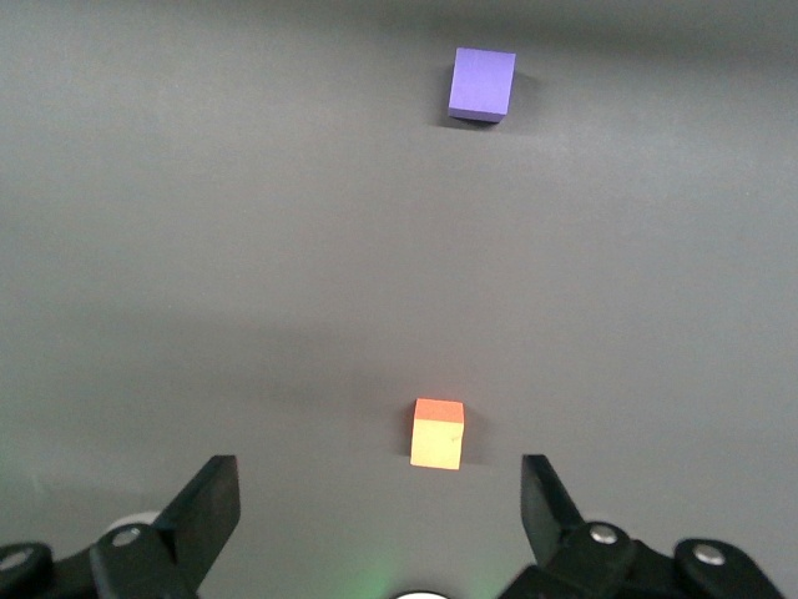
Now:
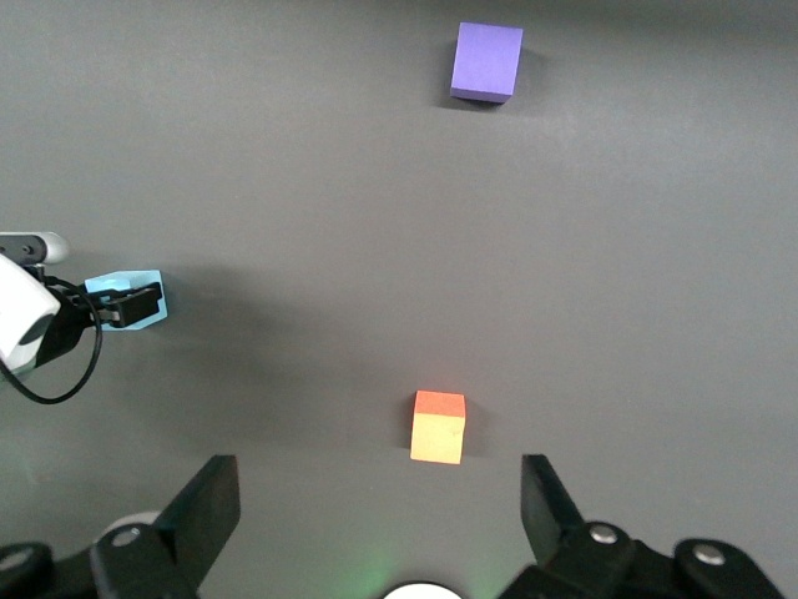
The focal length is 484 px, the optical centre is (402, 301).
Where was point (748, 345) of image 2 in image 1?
[737, 353]
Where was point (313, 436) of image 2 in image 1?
[315, 443]
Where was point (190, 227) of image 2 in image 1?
[199, 240]
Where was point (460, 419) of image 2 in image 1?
[459, 426]
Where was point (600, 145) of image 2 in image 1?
[590, 161]
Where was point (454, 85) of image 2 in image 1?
[451, 105]
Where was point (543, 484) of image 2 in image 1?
on the gripper
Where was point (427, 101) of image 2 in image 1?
[425, 120]
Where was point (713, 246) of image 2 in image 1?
[701, 257]
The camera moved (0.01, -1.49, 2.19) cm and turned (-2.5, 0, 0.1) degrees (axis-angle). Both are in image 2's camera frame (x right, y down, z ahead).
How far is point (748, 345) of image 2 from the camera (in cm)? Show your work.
In image 1: (737, 353)
Lens distortion: small
With the camera's turn undone = (737, 353) rotated by (2.5, 0, -0.1) degrees = (736, 331)
Shift in y = 331 - 345 = -14 px
Pixels from centre = 331 - 301 = 30 px
Depth = (focal length * move down - pixels from centre * move ahead) / shift = (484 * (-1.49) - 30 * 2.19) / (-14) = (-721.16 - 65.7) / (-14) = -786.86 / (-14) = 56.2 cm
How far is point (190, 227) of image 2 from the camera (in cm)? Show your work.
In image 1: (199, 240)
Lens distortion: small
With the camera's turn undone = (199, 240) rotated by (2.5, 0, -0.1) degrees = (198, 219)
Shift in x = 198 - 190 = 8 px, too small to triangulate
Estimated depth: about 59.5 cm
